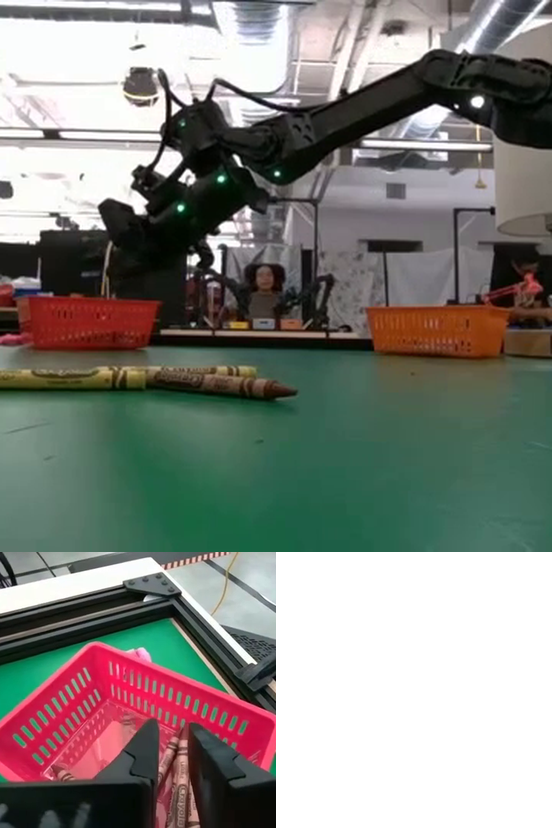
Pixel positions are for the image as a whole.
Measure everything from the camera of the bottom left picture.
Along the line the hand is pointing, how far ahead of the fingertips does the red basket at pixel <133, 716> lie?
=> 102 mm
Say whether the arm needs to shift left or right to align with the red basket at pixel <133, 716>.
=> left
